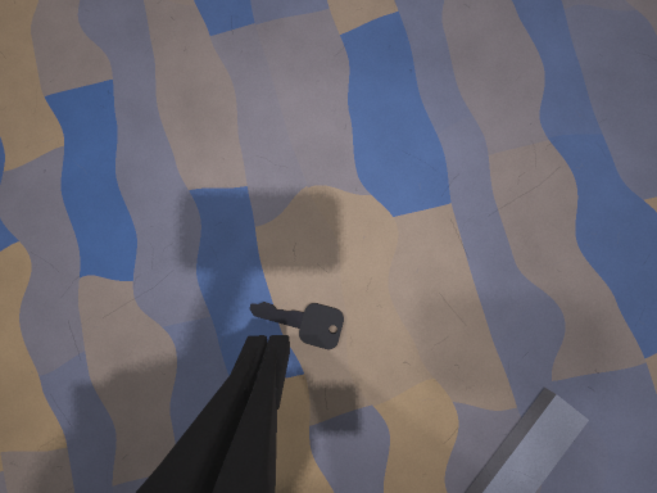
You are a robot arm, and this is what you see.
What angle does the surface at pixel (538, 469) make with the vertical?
90 deg
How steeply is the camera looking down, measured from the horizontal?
86 deg
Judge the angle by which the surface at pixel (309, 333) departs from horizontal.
0 deg
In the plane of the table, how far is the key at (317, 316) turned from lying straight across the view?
15 deg
